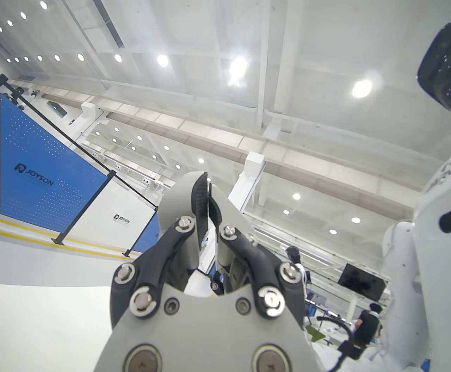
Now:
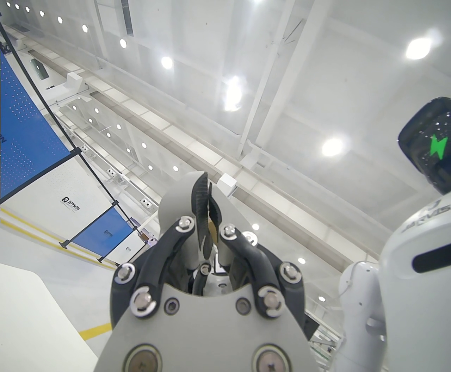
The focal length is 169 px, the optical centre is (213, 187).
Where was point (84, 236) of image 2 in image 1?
[140, 243]
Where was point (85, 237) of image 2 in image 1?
[142, 243]
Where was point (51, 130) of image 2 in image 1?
[84, 161]
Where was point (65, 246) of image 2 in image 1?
[127, 255]
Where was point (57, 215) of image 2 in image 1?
[114, 231]
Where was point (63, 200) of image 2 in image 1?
[115, 217]
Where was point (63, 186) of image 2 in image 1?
[111, 206]
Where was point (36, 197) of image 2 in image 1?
[93, 221]
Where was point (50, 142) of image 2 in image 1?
[88, 172]
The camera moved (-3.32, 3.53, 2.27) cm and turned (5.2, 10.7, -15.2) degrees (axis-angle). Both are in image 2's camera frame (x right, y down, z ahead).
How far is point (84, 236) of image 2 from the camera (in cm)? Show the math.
Match in image 1: (140, 243)
Lens distortion: too large to triangulate
Estimated depth ≈ 309.9 cm
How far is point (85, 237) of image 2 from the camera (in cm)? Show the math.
Match in image 1: (142, 243)
Lens distortion: small
Corrected for the turn = (142, 243) rotated by (-5.2, -10.7, 15.2) degrees = (81, 240)
Parallax in x = 81 - 85 = -4 px, too small to triangulate
Estimated depth ≈ 313.6 cm
